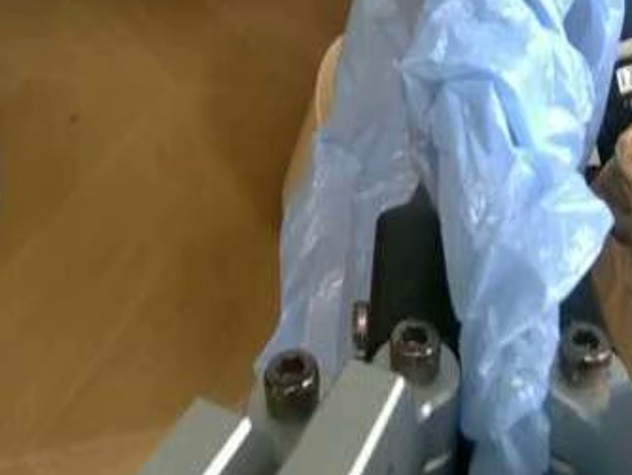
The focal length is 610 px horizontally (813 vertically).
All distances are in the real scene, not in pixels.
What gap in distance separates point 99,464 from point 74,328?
0.14 meters

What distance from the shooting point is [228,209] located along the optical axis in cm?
97.4

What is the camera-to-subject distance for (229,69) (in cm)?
104.5

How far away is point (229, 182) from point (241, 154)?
0.04 metres

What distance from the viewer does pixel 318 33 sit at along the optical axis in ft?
3.70

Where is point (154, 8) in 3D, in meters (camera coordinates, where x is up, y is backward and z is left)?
(0.280, -1.032, 0.258)

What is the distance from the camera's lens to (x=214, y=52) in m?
1.04

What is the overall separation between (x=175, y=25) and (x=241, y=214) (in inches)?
10.41

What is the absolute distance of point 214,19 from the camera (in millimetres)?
1062

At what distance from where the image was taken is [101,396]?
2.786 feet

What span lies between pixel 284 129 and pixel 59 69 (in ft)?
1.10

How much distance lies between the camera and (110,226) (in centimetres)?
91.4

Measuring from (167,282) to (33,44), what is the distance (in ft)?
1.08

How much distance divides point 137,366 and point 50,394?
0.10 metres

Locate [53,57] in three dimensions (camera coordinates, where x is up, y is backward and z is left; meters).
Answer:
(0.199, -0.953, 0.377)

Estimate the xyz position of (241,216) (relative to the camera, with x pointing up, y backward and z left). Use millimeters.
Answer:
(26, -980, 111)

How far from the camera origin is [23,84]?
3.045 ft

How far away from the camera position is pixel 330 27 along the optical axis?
3.741 feet
